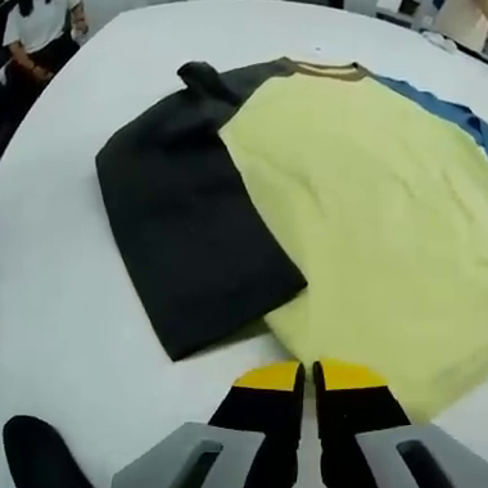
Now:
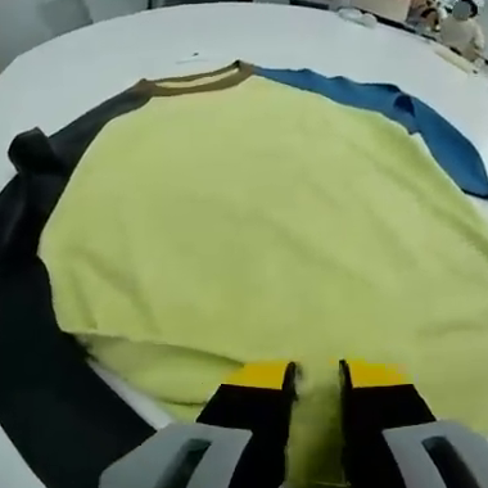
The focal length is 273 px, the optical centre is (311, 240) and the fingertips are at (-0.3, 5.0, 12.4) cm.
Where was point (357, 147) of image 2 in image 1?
[439, 147]
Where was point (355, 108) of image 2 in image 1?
[439, 118]
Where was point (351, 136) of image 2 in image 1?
[435, 138]
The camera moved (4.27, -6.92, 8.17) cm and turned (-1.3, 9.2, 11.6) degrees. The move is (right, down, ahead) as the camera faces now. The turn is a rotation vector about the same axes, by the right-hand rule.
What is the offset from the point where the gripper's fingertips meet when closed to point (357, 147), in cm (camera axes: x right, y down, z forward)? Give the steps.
Same point in image 1: (439, 147)
Lens distortion: too large to triangulate
Estimated depth ≈ 24.1 cm
Right of the camera ≈ 4.3 cm
Down from the camera ≈ -8.7 cm
Offset = (right, down, depth) - fingertips = (4.3, -8.7, 24.1) - (-0.3, 5.0, 12.4) = (4.6, -13.7, 11.7) cm
Would the fingertips close on that exact spot? no
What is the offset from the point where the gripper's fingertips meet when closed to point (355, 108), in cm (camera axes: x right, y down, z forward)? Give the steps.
Same point in image 1: (439, 118)
Lens distortion: too large to triangulate
Estimated depth ≈ 28.2 cm
Right of the camera ≈ 4.9 cm
Down from the camera ≈ -15.0 cm
Offset = (right, down, depth) - fingertips = (4.9, -15.0, 28.2) - (-0.3, 5.0, 12.4) = (5.2, -20.0, 15.8) cm
Would the fingertips close on that exact spot? no
